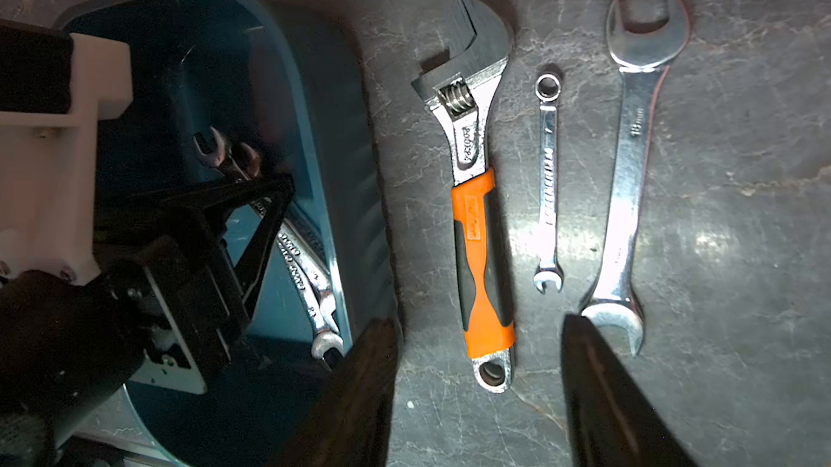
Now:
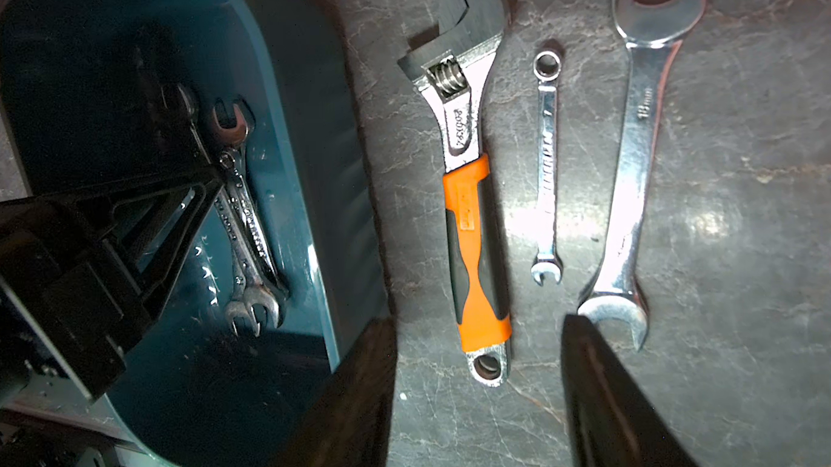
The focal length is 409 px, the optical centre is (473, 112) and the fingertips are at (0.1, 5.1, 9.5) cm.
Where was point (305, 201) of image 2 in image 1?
[328, 209]
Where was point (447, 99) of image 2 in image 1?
[456, 118]
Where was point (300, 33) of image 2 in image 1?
[324, 57]
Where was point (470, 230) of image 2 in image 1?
[476, 240]
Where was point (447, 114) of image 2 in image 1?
[456, 131]
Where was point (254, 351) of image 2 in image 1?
[267, 360]
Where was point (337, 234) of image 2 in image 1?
[354, 241]
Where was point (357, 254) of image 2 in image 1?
[371, 261]
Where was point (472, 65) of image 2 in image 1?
[480, 86]
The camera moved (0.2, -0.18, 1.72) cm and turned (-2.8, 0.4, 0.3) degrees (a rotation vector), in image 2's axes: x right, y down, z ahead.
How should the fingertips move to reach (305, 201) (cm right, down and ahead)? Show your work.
Same point in image 1: (328, 209)
Lens distortion: small
Without the rotation = (328, 209) rotated by (2.8, -0.4, -0.3) degrees = (327, 189)
Shift in x = 327 − 305 = 22 px
Pixels from centre = 327 − 473 = -146 px
Depth = (focal length × move right − pixels from centre × move ahead) ÷ shift = (409 × 0.2 − (-146) × 1.72) ÷ 22 = (81.8 − (-251.12)) ÷ 22 = 332.92 ÷ 22 = 15.1 cm
Right of the camera ≈ -6.2 cm
Down from the camera ≈ 3.1 cm
Offset = (right, down, depth) − fingertips = (-6.2, 3.1, 15.1) − (0.1, 5.1, 9.5) = (-6.3, -2.0, 5.6) cm
Between the fingers? no
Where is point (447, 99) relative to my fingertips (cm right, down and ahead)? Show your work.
Same point in image 1: (456, 118)
Lens distortion: small
Without the rotation = (456, 118) rotated by (2.8, -0.4, -0.3) degrees = (453, 98)
Shift in x = 453 − 447 = 6 px, too small to triangulate
Estimated depth ≈ 19.2 cm
Right of the camera = (x − centre x) × depth ÷ focal length = (447 − 473) × 19.2 ÷ 409 = -1.2 cm
Down from the camera = (y − centre y) × depth ÷ focal length = (99 − 112) × 19.2 ÷ 409 = -0.6 cm
Offset = (right, down, depth) − fingertips = (-1.2, -0.6, 19.2) − (0.1, 5.1, 9.5) = (-1.3, -5.7, 9.7) cm
Between the fingers? no
